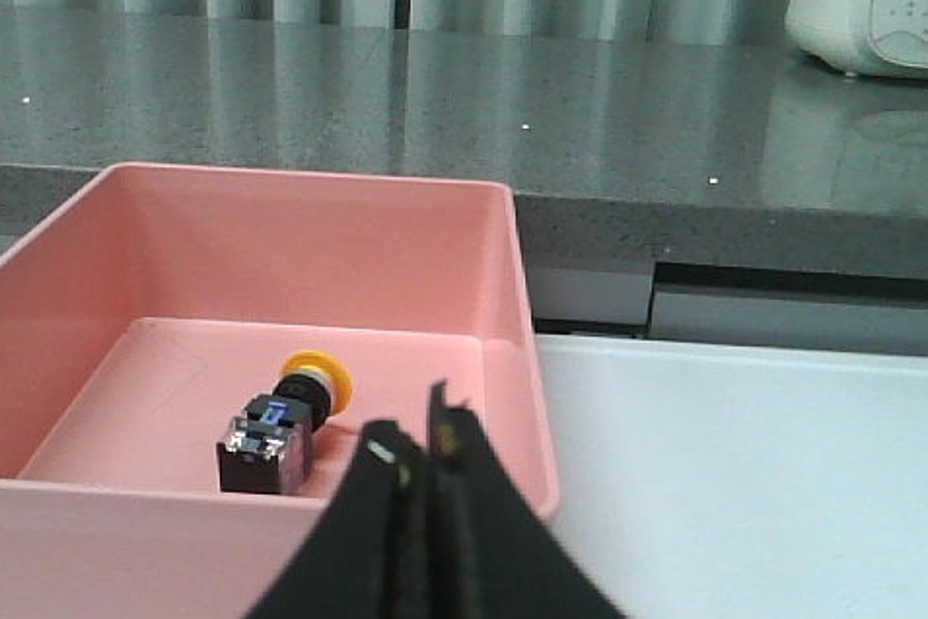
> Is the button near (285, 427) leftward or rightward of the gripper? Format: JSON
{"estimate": "left"}
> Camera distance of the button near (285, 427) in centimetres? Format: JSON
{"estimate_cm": 42.6}
